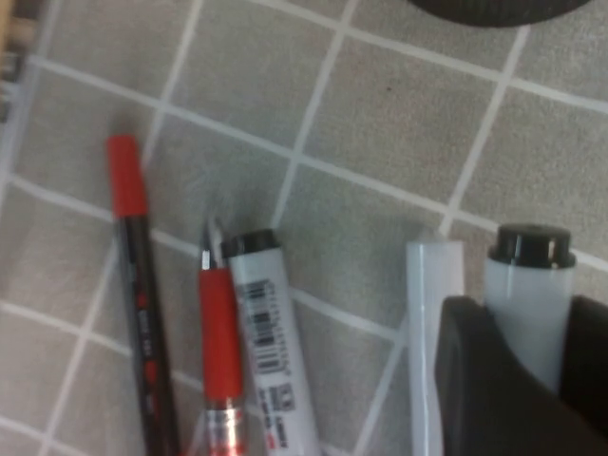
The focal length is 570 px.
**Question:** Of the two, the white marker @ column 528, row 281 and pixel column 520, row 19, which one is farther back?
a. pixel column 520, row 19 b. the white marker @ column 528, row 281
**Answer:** a. pixel column 520, row 19

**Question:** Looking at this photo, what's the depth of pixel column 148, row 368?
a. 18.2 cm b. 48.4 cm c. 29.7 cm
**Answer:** a. 18.2 cm

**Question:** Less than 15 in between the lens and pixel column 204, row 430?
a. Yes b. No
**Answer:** a. Yes

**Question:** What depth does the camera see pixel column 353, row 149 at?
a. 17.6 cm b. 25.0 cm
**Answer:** a. 17.6 cm

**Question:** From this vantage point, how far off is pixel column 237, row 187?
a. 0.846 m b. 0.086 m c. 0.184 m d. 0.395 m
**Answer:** c. 0.184 m

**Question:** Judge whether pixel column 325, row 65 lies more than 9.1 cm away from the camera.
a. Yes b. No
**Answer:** a. Yes

